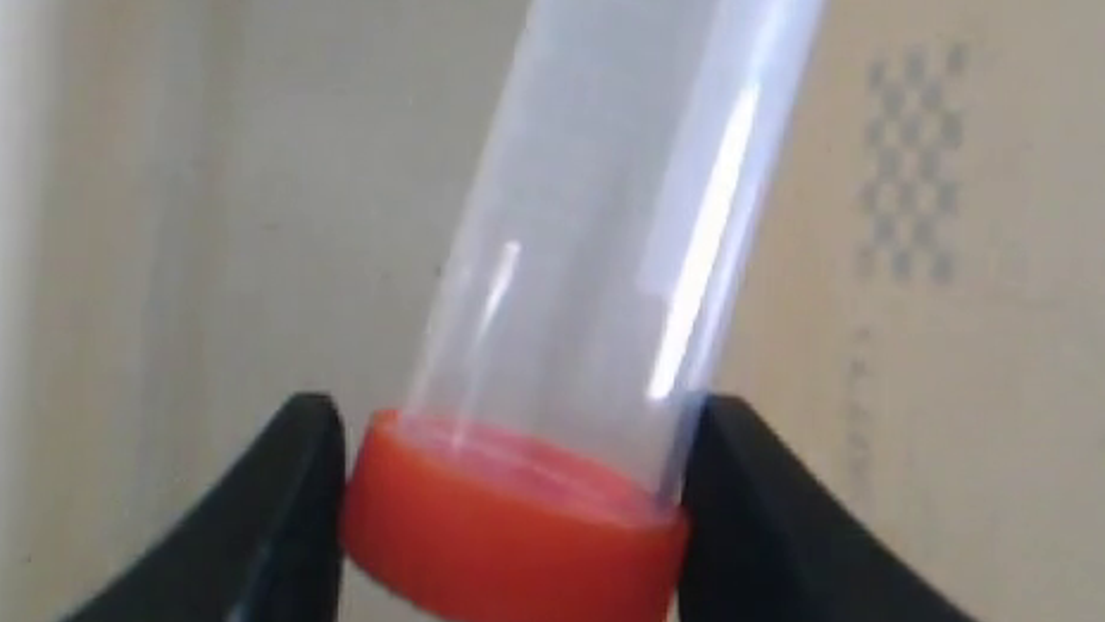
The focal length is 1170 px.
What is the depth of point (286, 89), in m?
0.273
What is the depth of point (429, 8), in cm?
27.9
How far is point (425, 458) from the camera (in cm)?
9.9
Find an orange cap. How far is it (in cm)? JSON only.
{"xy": [515, 537], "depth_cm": 9.5}
